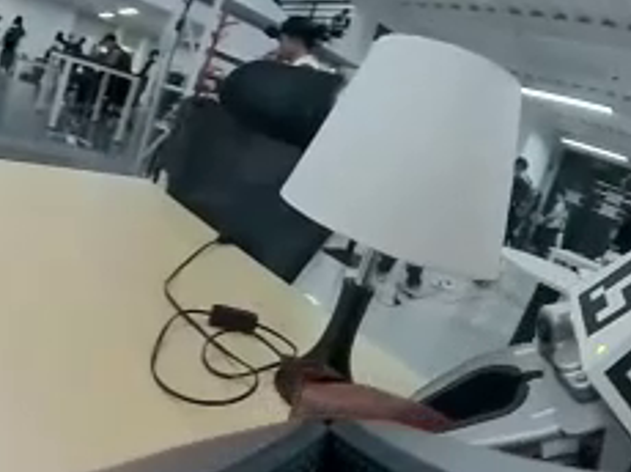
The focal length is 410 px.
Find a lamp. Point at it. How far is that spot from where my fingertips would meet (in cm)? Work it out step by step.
Where the fingertips would meet: at (350, 406), depth ≈ 11.0 cm
Lamp: at (407, 171), depth ≈ 31.3 cm
Ahead = object depth − fingertip depth = 31.3 − 11.0 = 20.3 cm
Right of the fingertips ≈ 5.7 cm
Down from the fingertips ≈ -8.7 cm
Straight-line distance = √(ahead² + right² + down²) = √(20.3² + 5.7² + (-8.7)²) = 22.8 cm
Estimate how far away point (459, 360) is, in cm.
251.9
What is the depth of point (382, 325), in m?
2.724
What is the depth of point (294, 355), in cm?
49.9
